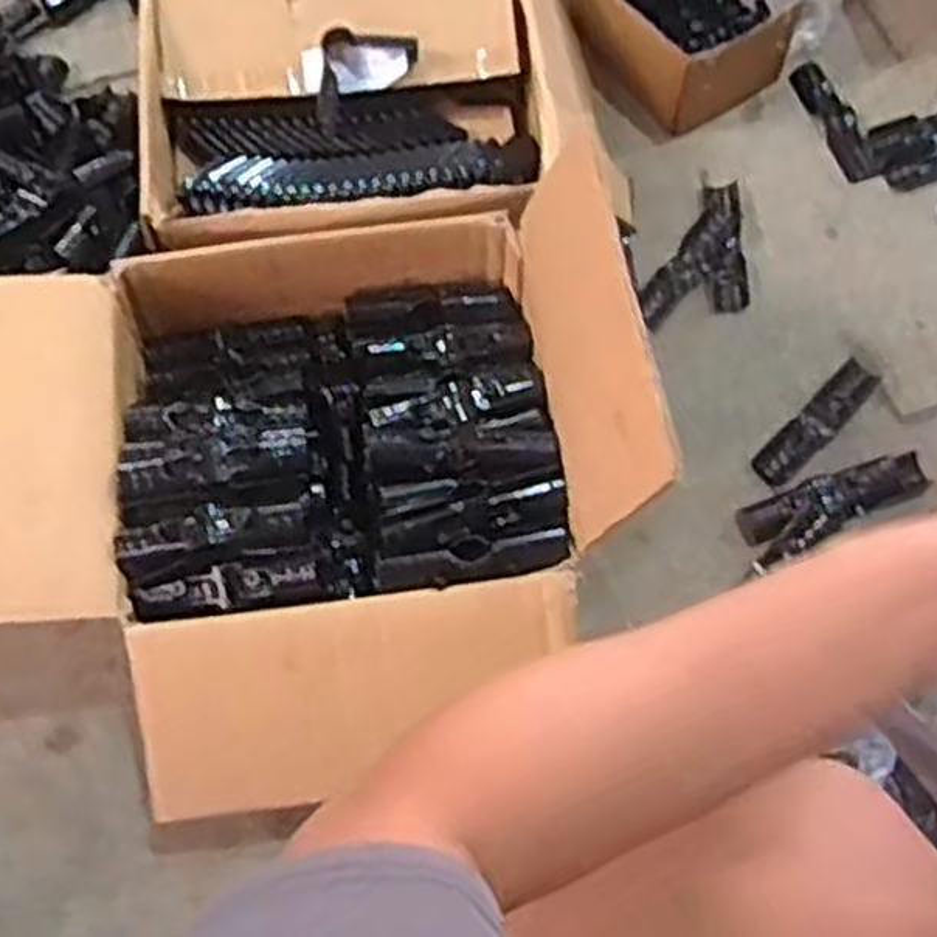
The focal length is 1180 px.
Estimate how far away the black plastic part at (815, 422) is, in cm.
96.8
